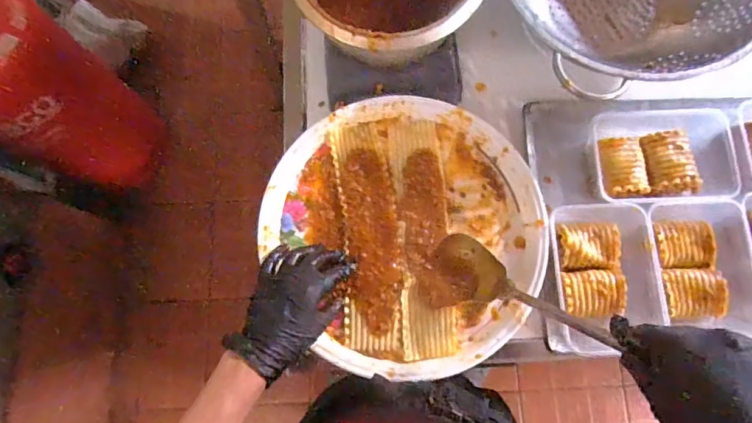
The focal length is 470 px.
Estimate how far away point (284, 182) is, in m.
0.573
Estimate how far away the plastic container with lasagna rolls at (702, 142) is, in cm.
61.0
